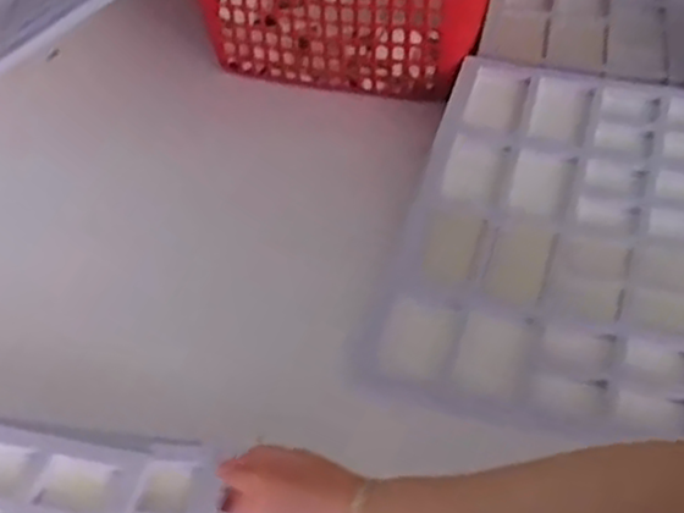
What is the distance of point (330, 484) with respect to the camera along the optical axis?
0.617 meters

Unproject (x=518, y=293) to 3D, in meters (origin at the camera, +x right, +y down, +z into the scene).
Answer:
(0.150, 0.032, 0.810)

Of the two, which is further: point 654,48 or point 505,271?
point 654,48

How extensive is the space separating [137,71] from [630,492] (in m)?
0.791

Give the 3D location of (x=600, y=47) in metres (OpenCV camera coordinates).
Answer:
(0.295, -0.239, 1.115)

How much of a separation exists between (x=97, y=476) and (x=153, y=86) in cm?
60.9

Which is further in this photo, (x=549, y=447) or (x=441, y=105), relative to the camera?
(x=441, y=105)

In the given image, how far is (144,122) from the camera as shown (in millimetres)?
1157

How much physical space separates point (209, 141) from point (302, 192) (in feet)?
0.430

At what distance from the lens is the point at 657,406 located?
0.739m

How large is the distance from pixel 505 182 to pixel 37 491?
0.504 metres

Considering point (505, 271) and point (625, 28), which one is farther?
point (625, 28)

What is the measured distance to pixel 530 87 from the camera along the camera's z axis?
3.194 ft

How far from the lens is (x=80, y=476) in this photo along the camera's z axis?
63.0 centimetres

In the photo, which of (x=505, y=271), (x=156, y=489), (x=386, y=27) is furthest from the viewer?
(x=386, y=27)

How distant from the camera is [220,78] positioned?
1.104 m

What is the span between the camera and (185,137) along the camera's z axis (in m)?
1.166

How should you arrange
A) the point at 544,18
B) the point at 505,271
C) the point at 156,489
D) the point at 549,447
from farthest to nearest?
the point at 544,18, the point at 505,271, the point at 549,447, the point at 156,489

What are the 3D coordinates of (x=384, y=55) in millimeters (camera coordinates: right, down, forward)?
(43, -210, 1005)

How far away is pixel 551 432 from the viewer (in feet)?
2.400

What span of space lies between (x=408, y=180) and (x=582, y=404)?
1.458 ft

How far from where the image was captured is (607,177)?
89.6 centimetres

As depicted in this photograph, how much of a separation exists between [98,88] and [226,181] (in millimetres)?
192
